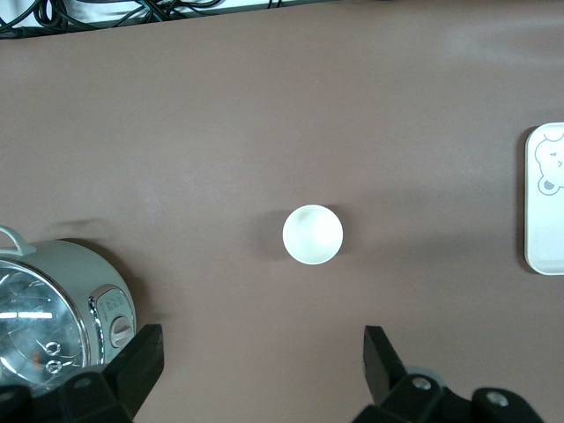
Q1. Quick one: depth of the spot at pixel 445,88? I need it in centimetres.
A1. 50.3 centimetres.

Q2. Depth of the spot at pixel 129,236 from the viewer? I need it in centimetres.
A2. 53.9 centimetres.

Q3. From the camera, how far is the spot at pixel 410,259? I need it in centimetres.
A3. 52.0 centimetres.

Q4. Give me the depth of the spot at pixel 279,403. I need it in centimetres.
A4. 54.3 centimetres.

Q5. Determine the distance from the spot at pixel 410,259 to the spot at pixel 129,256. I need it in centimetres.
A5. 43.8 centimetres.

Q6. How far off is the spot at pixel 59,104 from whoever took this picture? I need it in centimetres.
A6. 53.2 centimetres.

Q7. How far back from the lens is the spot at pixel 129,256? I need it in centimetres.
A7. 54.1 centimetres.

Q8. Tell me how far into the scene the spot at pixel 472,83 sits, measured from the camera. I need it in centimetres.
A8. 50.0 centimetres.

